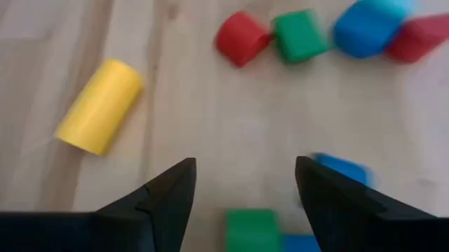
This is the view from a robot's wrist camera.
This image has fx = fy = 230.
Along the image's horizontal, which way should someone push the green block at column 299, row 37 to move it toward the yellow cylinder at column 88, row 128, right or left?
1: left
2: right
1
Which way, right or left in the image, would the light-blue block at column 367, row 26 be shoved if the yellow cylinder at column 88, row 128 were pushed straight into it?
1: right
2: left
1
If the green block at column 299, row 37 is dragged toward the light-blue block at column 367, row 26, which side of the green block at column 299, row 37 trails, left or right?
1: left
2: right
1
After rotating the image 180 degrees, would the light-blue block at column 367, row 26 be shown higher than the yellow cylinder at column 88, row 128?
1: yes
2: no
2
